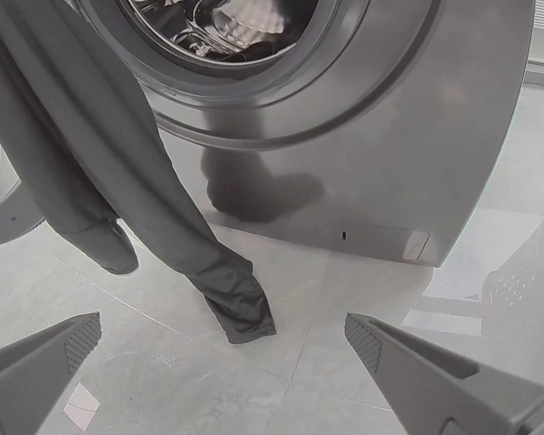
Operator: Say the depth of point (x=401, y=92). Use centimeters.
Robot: 21
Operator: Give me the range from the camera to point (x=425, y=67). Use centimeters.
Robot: 18
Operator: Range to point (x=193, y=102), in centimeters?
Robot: 30
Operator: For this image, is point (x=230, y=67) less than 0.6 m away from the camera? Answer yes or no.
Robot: yes
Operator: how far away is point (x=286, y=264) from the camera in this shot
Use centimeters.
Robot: 44
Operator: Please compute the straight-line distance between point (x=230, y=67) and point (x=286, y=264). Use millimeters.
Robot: 312
